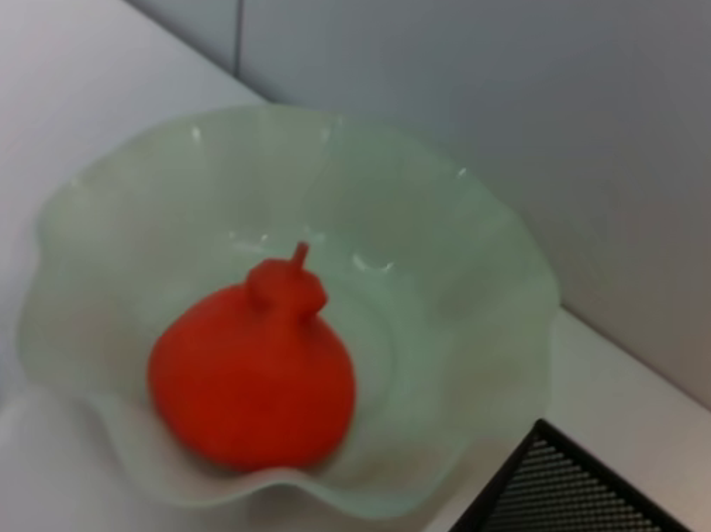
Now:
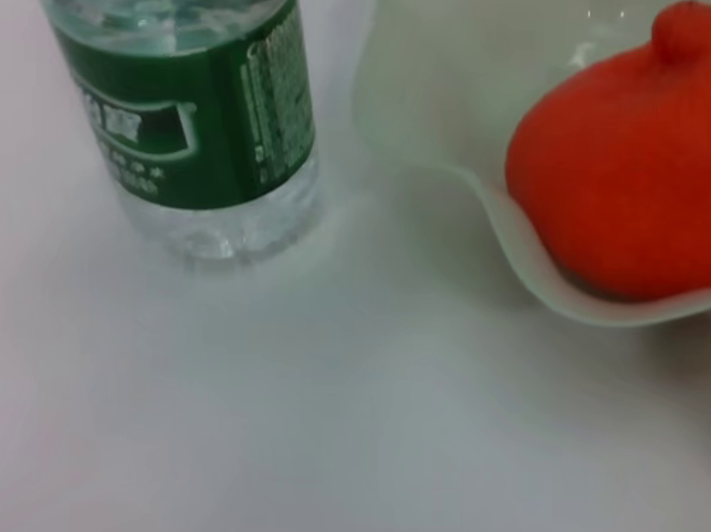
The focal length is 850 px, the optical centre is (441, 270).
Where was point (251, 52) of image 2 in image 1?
out of view
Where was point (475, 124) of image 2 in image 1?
[131, 332]
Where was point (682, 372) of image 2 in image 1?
[276, 516]
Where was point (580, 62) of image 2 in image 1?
[226, 271]
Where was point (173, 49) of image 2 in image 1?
out of view
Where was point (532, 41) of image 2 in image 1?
[186, 258]
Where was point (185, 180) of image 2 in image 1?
out of view
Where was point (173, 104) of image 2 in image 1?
out of view
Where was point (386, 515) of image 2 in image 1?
out of view
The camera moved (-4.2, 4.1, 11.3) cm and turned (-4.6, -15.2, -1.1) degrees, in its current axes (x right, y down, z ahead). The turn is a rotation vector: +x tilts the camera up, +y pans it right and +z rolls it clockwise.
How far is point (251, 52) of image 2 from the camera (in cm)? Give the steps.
In image 1: out of view, so can't triangulate
Depth ≈ 19.9 cm
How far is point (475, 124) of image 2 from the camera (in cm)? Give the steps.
In image 1: (131, 332)
Lens distortion: small
With the camera's turn undone = (131, 332) rotated by (4.6, 15.2, 1.1) degrees = (369, 258)
Disparity in y = 258 - 124 = 134 px
Pixels from centre = 258 - 270 = -12 px
Depth = (focal length · move down - pixels from centre · move ahead) / disparity = (850 · 4.1 - (-12) · 11.3) / 134 = (3485 - (-135.6)) / 134 = 3620.6 / 134 = 27.0 cm
